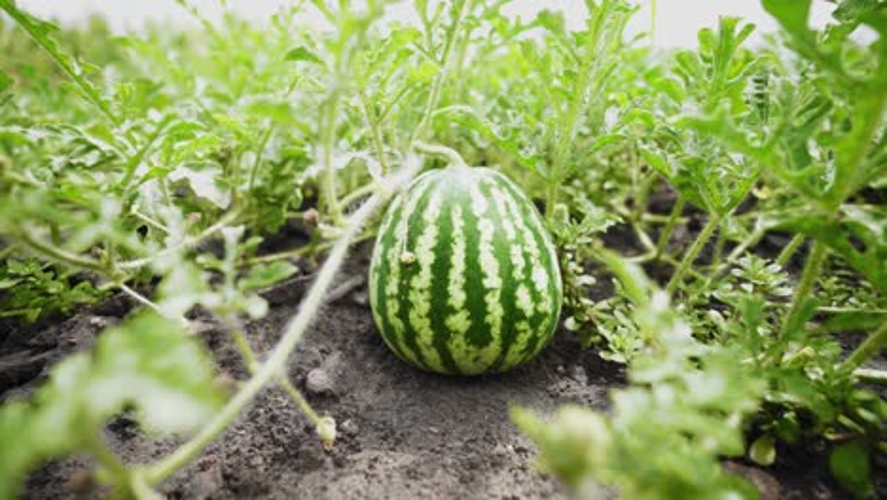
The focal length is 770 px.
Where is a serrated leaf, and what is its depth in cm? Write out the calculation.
Location: (152, 375)
Edge pixels: (95, 351), (220, 404)
Size in pixels = √((220 − 95)² + (404 − 351)²) = 136 px
Physical size ≈ 7.7 cm
Depth = focal length × physical size ÷ size in pixels = 770 × 7.7 ÷ 136 = 43.6 cm
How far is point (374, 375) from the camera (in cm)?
90.7
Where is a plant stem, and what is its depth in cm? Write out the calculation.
Location: (283, 343)
Edge pixels: (162, 480), (416, 161)
Size in pixels = √((416 − 162)² + (480 − 161)²) = 408 px
Physical size ≈ 30.0 cm
Depth = focal length × physical size ÷ size in pixels = 770 × 30.0 ÷ 408 = 56.6 cm
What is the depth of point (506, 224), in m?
0.845
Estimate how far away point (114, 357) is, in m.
0.444
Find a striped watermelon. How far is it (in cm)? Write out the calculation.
Location: (465, 273)
Edge pixels: (446, 169), (480, 372)
Size in pixels = √((480 − 446)² + (372 − 169)²) = 206 px
Physical size ≈ 22.2 cm
Depth = focal length × physical size ÷ size in pixels = 770 × 22.2 ÷ 206 = 83.0 cm
